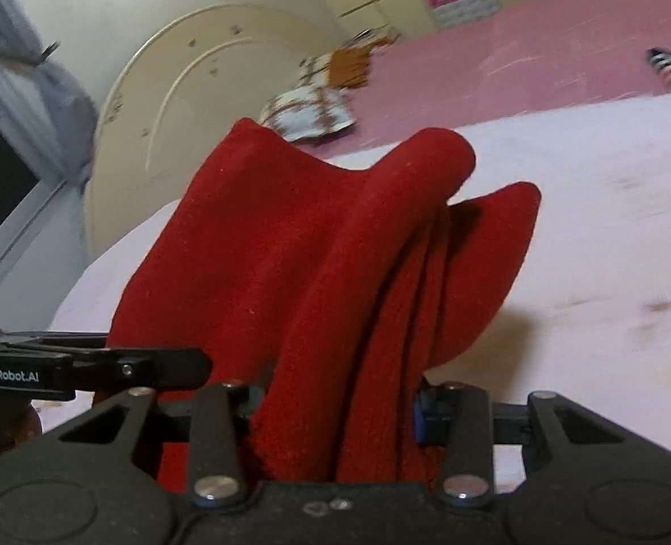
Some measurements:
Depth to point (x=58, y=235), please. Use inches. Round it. 46 inches from the camera.
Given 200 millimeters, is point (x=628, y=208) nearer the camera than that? No.
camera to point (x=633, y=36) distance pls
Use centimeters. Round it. Its depth is about 81 centimeters.
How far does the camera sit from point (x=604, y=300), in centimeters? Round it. The depth is 23 centimeters.
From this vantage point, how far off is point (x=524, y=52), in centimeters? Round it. The depth is 103 centimeters.
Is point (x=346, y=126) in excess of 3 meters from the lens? No.
